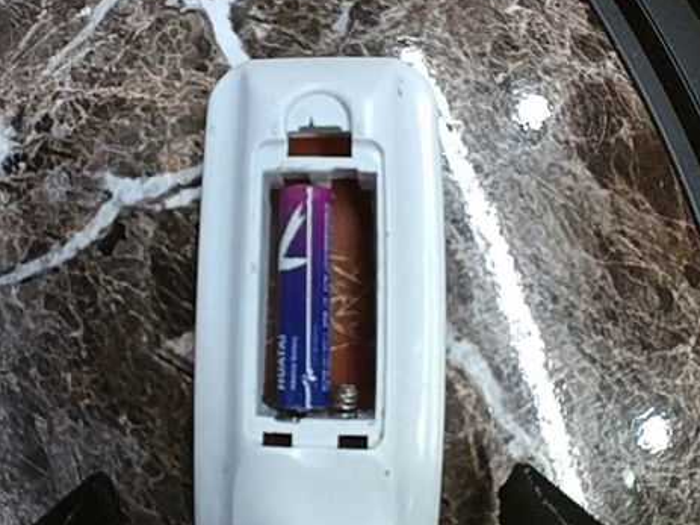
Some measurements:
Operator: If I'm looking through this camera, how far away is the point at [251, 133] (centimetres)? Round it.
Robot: approx. 10 cm
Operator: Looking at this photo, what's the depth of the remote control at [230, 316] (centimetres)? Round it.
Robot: approx. 9 cm
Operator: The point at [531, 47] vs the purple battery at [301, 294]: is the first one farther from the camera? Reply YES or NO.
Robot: YES
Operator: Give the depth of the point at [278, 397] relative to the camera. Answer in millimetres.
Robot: approx. 93 mm
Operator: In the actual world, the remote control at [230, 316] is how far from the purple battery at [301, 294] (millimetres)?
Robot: approx. 14 mm
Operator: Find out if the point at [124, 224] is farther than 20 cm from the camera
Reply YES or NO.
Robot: NO
